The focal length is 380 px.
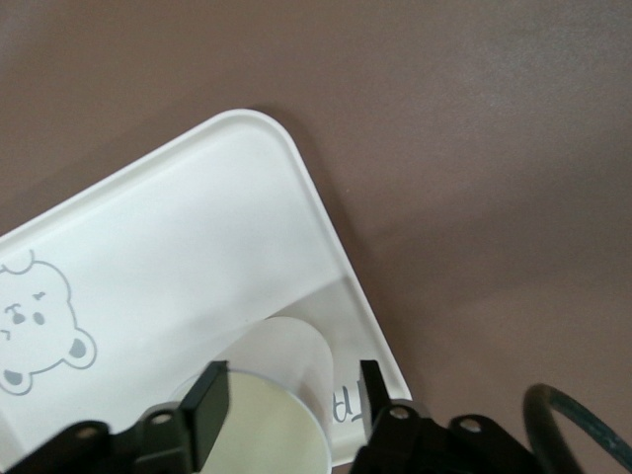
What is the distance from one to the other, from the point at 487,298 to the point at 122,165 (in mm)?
229

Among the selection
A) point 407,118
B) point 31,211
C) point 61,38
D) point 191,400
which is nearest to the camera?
point 191,400

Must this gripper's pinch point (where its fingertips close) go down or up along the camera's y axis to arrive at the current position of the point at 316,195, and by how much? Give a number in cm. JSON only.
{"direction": "up", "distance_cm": 8.4}

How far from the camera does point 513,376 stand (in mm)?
219

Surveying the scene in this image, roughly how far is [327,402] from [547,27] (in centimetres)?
20.7

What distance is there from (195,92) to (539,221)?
0.202 m

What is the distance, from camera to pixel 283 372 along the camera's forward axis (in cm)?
15.5

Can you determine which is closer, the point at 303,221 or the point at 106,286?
the point at 303,221

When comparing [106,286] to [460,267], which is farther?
[106,286]

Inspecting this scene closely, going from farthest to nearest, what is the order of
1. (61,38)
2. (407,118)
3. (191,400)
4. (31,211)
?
(31,211)
(61,38)
(407,118)
(191,400)

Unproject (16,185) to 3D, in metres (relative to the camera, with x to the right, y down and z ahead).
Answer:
(-0.197, -0.035, 0.246)

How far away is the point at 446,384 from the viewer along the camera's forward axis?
22.6cm

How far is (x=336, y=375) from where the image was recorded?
0.753 feet

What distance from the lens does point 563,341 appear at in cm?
21.1

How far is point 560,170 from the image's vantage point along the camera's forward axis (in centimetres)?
19.4

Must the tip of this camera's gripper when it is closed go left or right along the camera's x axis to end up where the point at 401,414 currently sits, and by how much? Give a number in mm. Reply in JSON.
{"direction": "right", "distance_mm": 35}

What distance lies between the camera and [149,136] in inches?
8.90

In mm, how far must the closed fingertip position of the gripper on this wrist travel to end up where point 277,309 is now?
69

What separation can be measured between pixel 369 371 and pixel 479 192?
0.116m

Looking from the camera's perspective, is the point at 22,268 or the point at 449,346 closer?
the point at 449,346

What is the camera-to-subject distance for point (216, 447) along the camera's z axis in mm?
163

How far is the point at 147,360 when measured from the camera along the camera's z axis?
254 mm

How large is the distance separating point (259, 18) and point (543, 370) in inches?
9.89

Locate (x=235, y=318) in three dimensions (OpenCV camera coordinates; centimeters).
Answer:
(-5.1, 4.9, 23.6)

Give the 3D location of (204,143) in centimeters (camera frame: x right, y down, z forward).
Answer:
(-6.5, -5.4, 21.9)

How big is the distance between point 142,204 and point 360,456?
0.653ft

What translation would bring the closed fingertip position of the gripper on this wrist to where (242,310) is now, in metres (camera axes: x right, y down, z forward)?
(-0.036, -0.016, 0.070)
